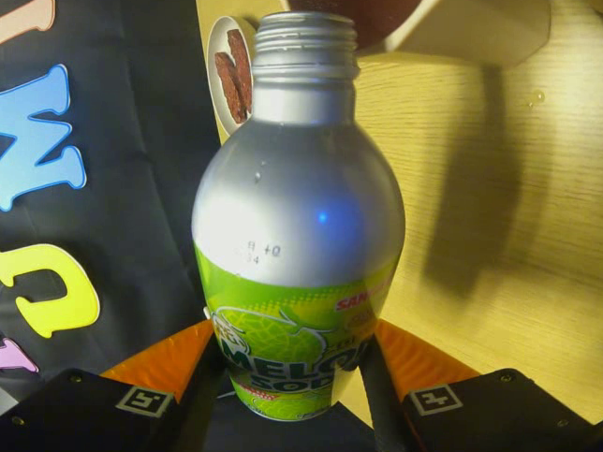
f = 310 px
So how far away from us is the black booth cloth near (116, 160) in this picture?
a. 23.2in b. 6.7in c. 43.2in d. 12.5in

a. 23.2in

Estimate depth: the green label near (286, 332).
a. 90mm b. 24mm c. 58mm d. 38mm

a. 90mm

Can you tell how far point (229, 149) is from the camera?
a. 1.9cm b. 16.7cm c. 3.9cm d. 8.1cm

d. 8.1cm

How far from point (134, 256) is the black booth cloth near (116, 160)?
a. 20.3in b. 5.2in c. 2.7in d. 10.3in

d. 10.3in

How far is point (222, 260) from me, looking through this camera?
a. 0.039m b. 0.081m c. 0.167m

b. 0.081m

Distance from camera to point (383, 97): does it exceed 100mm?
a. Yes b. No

a. Yes

